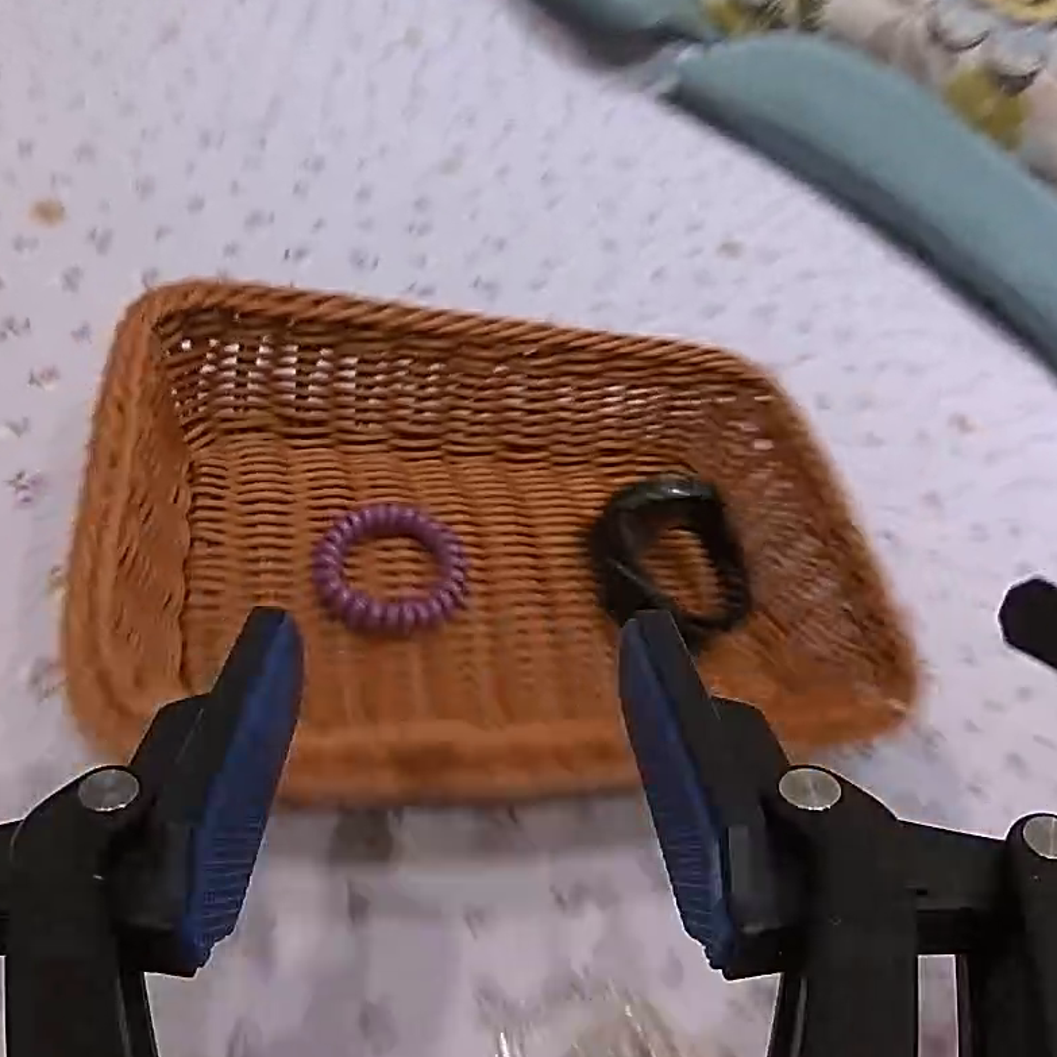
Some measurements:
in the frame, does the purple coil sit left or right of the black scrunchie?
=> left
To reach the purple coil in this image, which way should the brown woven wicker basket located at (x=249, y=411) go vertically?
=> down
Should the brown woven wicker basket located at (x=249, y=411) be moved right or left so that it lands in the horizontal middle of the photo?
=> right
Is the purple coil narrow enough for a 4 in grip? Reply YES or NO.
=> YES
